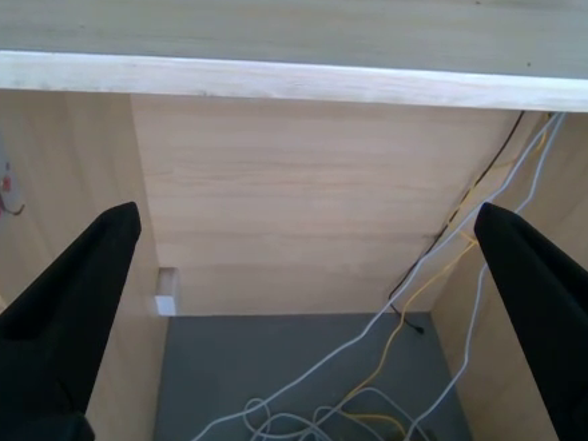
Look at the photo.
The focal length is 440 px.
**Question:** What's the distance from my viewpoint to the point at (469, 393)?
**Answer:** Roughly 1.088 meters

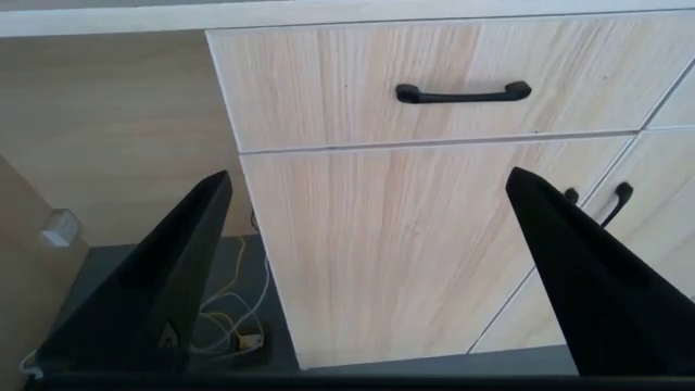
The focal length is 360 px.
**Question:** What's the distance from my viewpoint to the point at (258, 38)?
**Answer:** Roughly 0.303 meters

